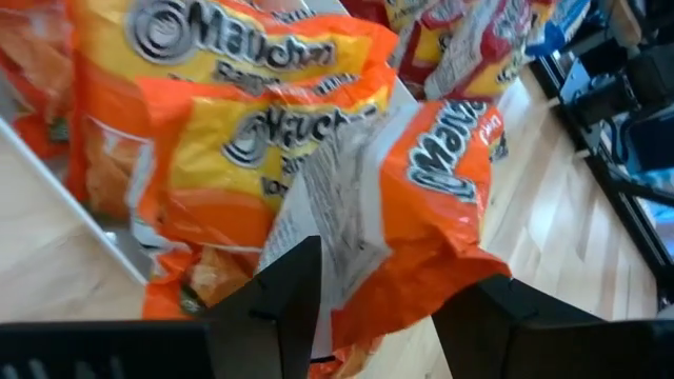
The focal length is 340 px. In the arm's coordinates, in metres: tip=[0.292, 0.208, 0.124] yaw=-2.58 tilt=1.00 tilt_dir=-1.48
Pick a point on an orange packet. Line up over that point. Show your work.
Orange packet: at (432, 211)
Where the gripper would land: (371, 252)
Offset right in the image ≈ -0.011 m (measured in the arm's xy plane; from this camera angle, the point appears right of the landing spot)
Offset up in the image ≈ -0.003 m
Image right, in the arm's axes = (cos(yaw), sin(yaw)) = (cos(-2.58), sin(-2.58)) = (-0.846, -0.533)
Image up, in the arm's axes = (-sin(yaw), cos(yaw)) = (0.533, -0.846)
Move = offset right × image right + offset up × image up = -0.011 × (-0.846, -0.533) + (-0.003) × (0.533, -0.846) = (0.008, 0.008) m
Target = tip + move = (0.292, 0.208) + (0.008, 0.008) = (0.300, 0.216) m
Distance to move = √(0.008² + 0.008²) = 0.011 m
Lined up to begin with (within 0.02 m)? 0.011 < 0.02, so yes
